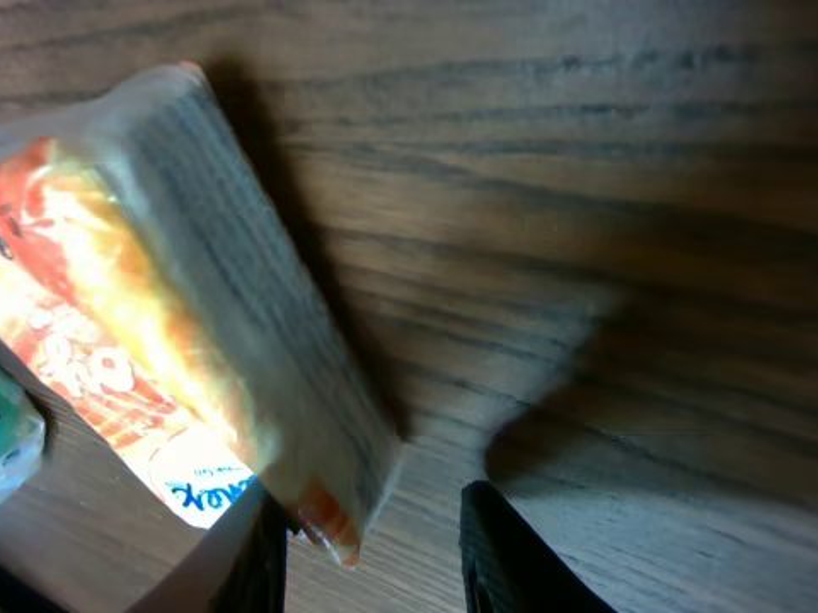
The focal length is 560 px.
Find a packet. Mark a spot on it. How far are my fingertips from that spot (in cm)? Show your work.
Where the fingertips would meet: at (387, 507), depth ≈ 9.5 cm
Packet: at (89, 215), depth ≈ 6.2 cm
Ahead = object depth - fingertip depth = 6.2 - 9.5 = -3.3 cm
Right of the fingertips ≈ -3.4 cm
Down from the fingertips ≈ -4.5 cm
Straight-line distance = √(ahead² + right² + down²) = √((-3.3)² + (-3.4)² + (-4.5)²) = 6.5 cm
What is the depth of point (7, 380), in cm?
18.2
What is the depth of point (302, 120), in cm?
7.4
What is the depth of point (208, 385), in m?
0.070
